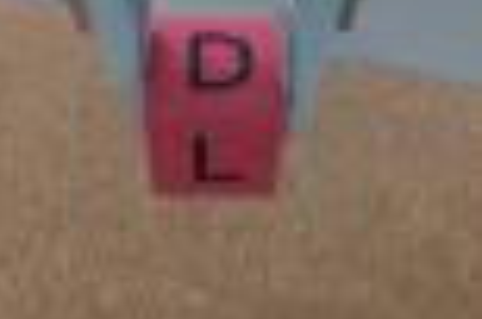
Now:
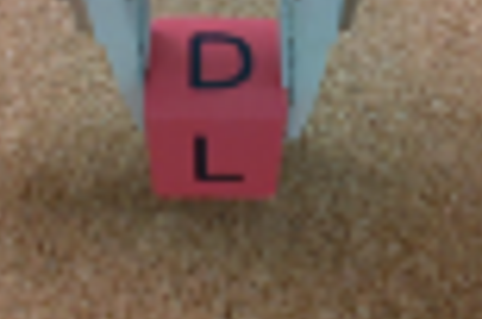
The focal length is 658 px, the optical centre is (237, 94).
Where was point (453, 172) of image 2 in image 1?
[366, 309]
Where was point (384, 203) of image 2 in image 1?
out of view
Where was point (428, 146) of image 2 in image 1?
[351, 289]
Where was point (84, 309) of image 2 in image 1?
out of view
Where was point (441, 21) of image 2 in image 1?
[373, 190]
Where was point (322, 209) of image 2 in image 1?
out of view
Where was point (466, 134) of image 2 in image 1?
[378, 281]
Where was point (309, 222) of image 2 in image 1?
out of view
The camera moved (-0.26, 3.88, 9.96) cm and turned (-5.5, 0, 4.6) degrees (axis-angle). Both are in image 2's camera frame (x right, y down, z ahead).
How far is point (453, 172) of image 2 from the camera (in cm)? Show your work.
In image 1: (366, 309)
Lens distortion: small
With the camera's turn undone = (366, 309) rotated by (5.5, 0, -4.6) degrees = (377, 230)
Parallax in x = 377 - 453 = -76 px
Pixels from centre = 377 - 237 = 140 px
Depth = (focal length × move right - pixels from centre × move ahead) / parallax = (658 × (-0.26) - 140 × 9.96) / (-76) = (-171.08 - 1394.4) / (-76) = -1565.48 / (-76) = 20.6 cm
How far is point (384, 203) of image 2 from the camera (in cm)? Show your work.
In image 1: out of view, so can't triangulate
Estimated depth ≈ 19.4 cm
